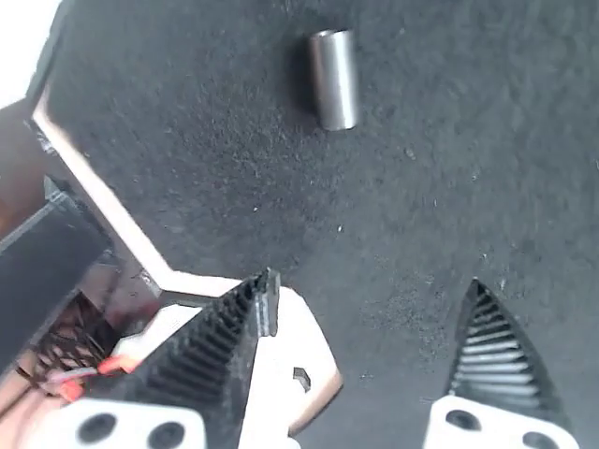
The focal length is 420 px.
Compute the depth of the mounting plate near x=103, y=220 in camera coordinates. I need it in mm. approx. 208 millimetres
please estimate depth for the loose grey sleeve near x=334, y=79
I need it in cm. approx. 16.7 centimetres
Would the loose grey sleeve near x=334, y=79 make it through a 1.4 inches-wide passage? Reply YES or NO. YES
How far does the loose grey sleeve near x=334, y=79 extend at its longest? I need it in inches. approx. 1.5 inches
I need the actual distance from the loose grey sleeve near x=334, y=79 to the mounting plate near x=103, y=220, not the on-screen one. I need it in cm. approx. 12.9 centimetres
